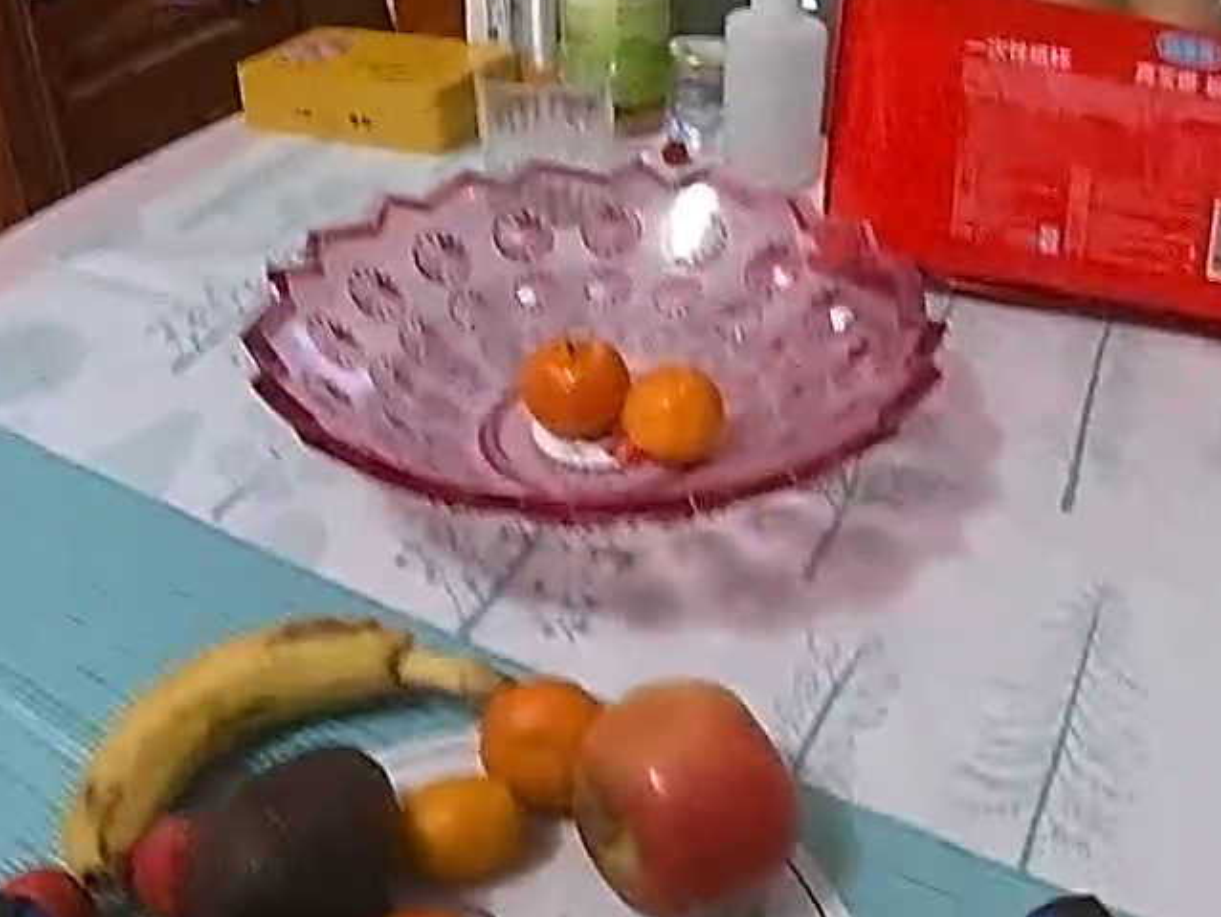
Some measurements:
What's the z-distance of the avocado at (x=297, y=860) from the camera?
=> 28.9 centimetres
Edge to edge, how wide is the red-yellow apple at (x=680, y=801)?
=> 5.9 centimetres
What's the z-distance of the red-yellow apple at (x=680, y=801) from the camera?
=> 29.5 centimetres
